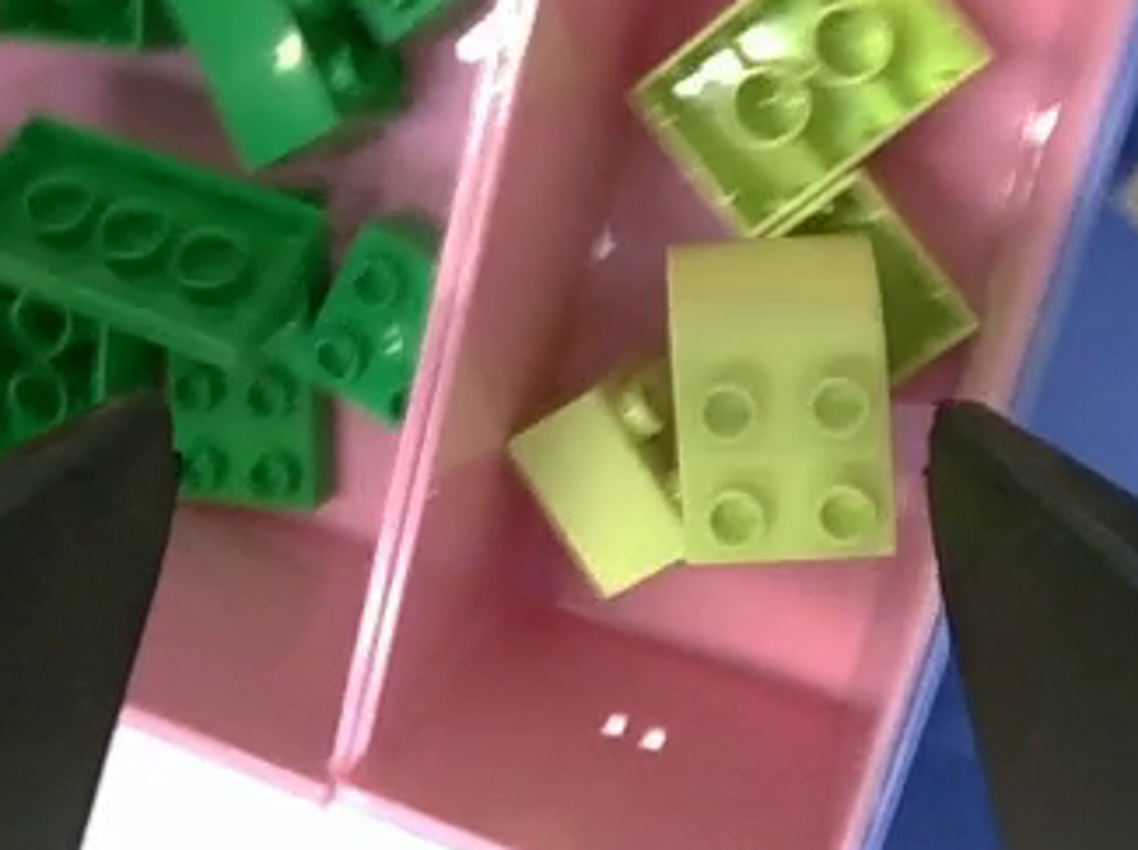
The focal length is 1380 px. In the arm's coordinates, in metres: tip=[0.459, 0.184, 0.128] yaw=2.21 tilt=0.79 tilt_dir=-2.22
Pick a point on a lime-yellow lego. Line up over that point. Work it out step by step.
Lime-yellow lego: at (772, 320)
Where the gripper would land: (672, 337)
Offset right in the image ≈ 0.015 m
Offset up in the image ≈ 0.003 m
Image right, in the arm's axes = (cos(yaw), sin(yaw)) = (cos(2.21), sin(2.21)) = (-0.597, 0.803)
Image up, in the arm's axes = (-sin(yaw), cos(yaw)) = (-0.803, -0.597)
Move = offset right × image right + offset up × image up = 0.015 × (-0.597, 0.803) + 0.003 × (-0.803, -0.597) = (-0.011, 0.010) m
Target = tip + move = (0.459, 0.184) + (-0.011, 0.010) = (0.448, 0.194) m
Distance to move = √((-0.011)² + 0.010²) = 0.015 m
Lined up before moving (within 0.02 m)? 0.015 < 0.02, so yes
